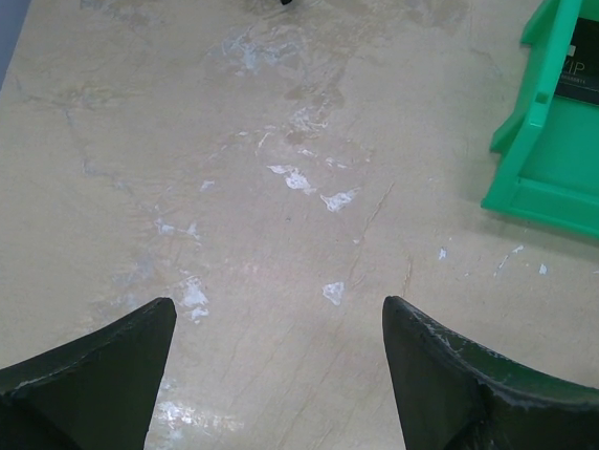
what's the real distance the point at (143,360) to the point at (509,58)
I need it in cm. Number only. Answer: 33.8
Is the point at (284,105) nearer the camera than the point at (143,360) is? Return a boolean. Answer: False
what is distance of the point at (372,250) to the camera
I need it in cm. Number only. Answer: 30.8
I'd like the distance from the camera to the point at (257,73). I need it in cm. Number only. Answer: 34.4
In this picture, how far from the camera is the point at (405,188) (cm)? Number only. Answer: 31.2
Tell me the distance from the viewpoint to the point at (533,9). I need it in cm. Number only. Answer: 32.4
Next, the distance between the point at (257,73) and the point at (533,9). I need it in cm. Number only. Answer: 22.6
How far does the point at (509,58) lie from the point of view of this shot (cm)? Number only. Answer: 32.0
